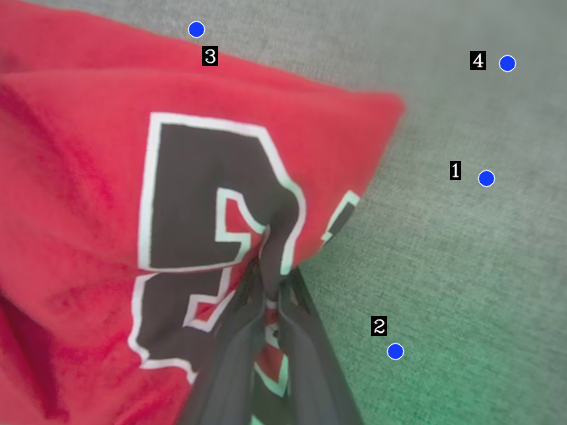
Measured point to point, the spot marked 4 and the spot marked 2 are 0.093 m apart.
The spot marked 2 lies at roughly 0.090 m from the camera.
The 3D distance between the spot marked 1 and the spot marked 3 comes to 0.109 m.
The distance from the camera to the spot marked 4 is 0.092 m.
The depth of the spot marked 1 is 0.089 m.
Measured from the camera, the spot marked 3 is 0.109 m away.
